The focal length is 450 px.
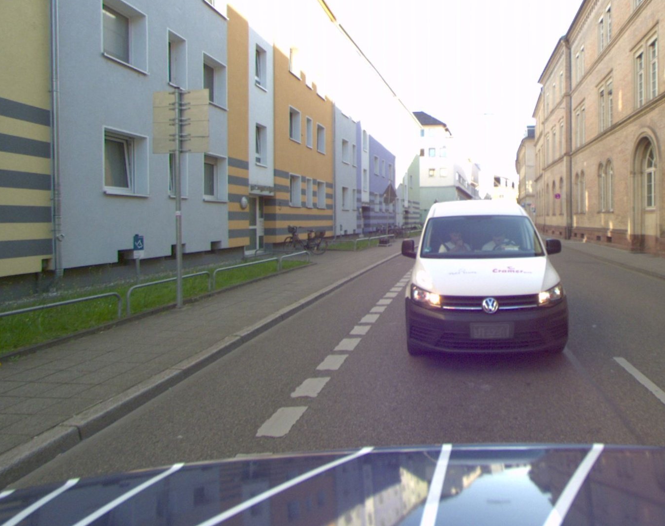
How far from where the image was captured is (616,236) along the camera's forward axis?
18.7 meters

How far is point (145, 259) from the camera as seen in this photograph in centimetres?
1152

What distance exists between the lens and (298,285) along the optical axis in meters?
11.1

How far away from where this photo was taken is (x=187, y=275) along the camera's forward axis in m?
12.9

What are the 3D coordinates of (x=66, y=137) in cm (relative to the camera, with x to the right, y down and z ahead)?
(-460, -234, 949)

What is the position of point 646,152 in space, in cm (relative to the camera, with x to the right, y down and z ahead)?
(1298, -450, 1568)

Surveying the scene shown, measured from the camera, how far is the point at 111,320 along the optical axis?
770cm

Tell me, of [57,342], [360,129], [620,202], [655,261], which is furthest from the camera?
[360,129]

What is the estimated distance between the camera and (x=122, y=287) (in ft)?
36.2

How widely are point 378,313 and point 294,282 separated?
397cm

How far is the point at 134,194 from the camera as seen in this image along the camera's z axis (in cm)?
1149

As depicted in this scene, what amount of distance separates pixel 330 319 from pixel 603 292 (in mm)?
5988

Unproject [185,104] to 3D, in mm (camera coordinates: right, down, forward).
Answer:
(-2175, -2523, 7680)

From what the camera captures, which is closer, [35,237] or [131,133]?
[35,237]

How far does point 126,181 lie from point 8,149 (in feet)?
9.91

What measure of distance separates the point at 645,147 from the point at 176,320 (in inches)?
697

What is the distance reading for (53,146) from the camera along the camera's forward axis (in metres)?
9.15

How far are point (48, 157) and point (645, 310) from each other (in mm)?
10791

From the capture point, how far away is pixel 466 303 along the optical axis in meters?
4.20

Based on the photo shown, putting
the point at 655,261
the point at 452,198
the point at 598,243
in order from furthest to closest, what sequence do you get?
the point at 452,198
the point at 598,243
the point at 655,261

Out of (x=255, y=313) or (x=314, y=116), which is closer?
(x=255, y=313)

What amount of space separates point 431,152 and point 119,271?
5818cm

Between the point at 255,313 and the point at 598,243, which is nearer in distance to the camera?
the point at 255,313
